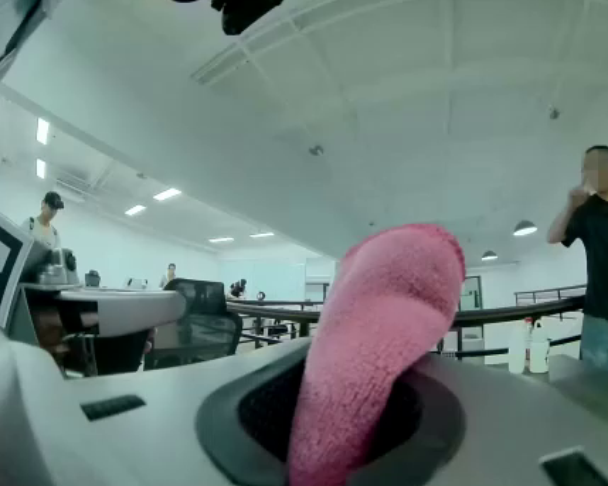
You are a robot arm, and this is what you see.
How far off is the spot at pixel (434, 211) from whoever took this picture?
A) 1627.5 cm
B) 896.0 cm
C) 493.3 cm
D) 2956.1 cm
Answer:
C
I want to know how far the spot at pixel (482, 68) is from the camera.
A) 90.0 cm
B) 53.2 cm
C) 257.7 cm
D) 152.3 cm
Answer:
D
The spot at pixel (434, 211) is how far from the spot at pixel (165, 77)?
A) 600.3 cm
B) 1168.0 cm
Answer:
A
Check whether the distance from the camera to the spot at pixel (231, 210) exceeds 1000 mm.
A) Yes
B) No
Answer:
A
